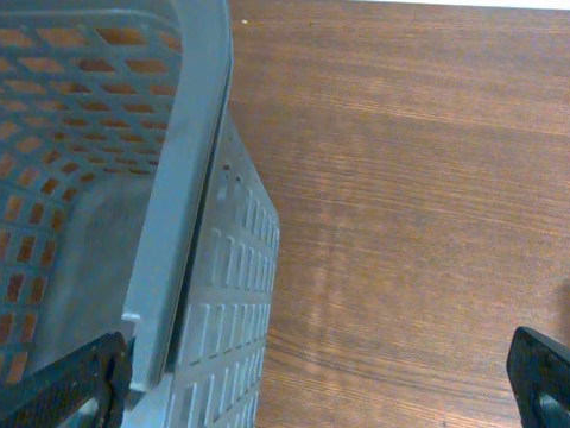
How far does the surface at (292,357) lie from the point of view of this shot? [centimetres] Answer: 37.7 cm
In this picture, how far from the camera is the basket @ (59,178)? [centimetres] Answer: 39.5 cm
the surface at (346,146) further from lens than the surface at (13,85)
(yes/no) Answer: yes
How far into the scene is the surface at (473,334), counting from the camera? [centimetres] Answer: 34.1 cm
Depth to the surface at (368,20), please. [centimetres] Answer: 45.0 cm
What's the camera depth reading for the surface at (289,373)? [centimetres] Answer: 37.4 cm
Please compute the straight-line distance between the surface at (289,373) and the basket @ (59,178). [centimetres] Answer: 29.2 cm
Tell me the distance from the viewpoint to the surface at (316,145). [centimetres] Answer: 42.7 cm
